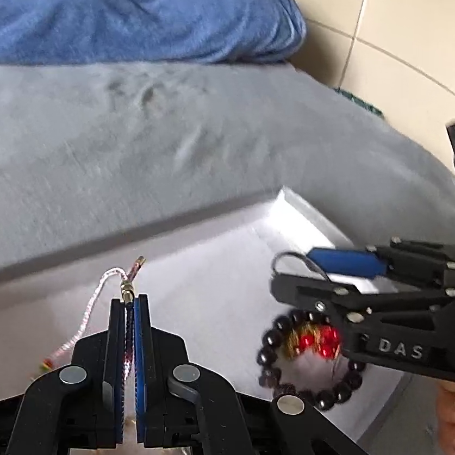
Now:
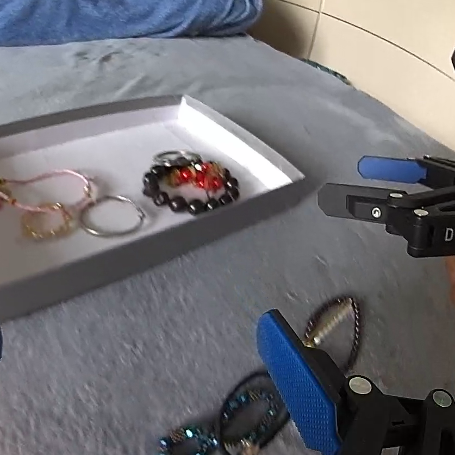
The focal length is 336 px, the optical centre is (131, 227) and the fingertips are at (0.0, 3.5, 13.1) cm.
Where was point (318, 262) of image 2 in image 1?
[429, 435]
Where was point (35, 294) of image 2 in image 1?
out of view
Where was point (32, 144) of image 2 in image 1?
[81, 276]
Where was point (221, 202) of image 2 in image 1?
[350, 386]
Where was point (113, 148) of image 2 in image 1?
[199, 283]
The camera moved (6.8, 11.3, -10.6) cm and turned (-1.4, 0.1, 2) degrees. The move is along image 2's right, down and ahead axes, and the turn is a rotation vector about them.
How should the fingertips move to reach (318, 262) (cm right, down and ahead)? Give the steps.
Same point in image 1: (429, 435)
Lens distortion: too large to triangulate
Depth by eye ≈ 24.4 cm
Right of the camera ≈ 15.4 cm
Down from the camera ≈ 2.9 cm
From the fingertips = (right, down, depth) − fingertips = (15.4, 2.9, 24.4) − (0.0, 3.5, 13.1) = (15.4, -0.6, 11.3) cm
Between the fingers? no
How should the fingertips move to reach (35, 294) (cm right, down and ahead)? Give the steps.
Same point in image 1: out of view, so can't triangulate
Depth by eye ≈ 18.2 cm
Right of the camera ≈ -5.4 cm
Down from the camera ≈ 3.8 cm
From the fingertips = (right, down, depth) − fingertips = (-5.4, 3.8, 18.2) − (0.0, 3.5, 13.1) = (-5.4, 0.3, 5.1) cm
Between the fingers? no
